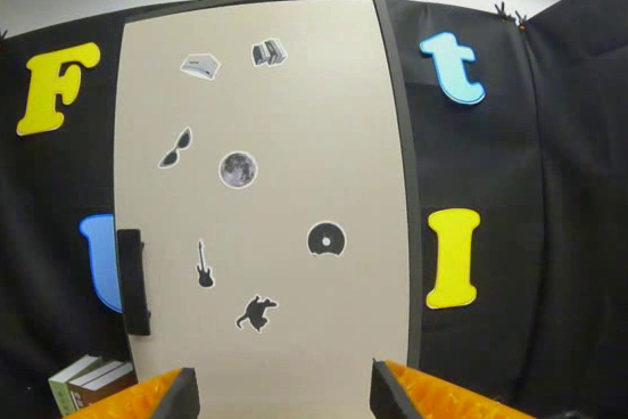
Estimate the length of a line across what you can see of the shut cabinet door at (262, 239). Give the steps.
True size ≈ 32.7 cm
Edges: (142, 248), (409, 230)
Apparent size = √((409 - 142)² + (248 - 230)²) = 268 px
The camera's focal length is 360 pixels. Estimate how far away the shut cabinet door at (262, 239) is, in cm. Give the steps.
Distance from the camera = focal length × true size / apparent size = 360 × 32.7 / 268 = 43.9 cm
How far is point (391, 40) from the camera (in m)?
0.413
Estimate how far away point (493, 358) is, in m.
0.953
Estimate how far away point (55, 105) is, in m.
0.916
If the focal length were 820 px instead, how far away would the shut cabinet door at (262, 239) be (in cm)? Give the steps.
Distance from the camera = focal length × true size / apparent size = 820 × 32.7 / 268 = 100.1 cm
